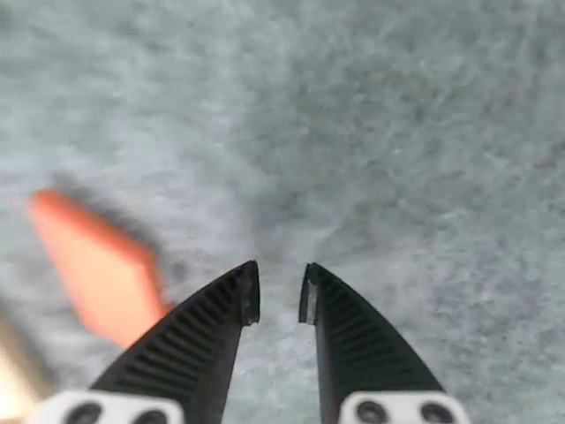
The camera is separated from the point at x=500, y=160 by 4 inches.
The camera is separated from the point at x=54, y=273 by 5 inches.
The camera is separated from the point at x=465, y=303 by 5 inches.
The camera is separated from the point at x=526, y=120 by 4 inches.
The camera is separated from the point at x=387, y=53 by 4 inches.
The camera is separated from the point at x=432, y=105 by 4 inches.
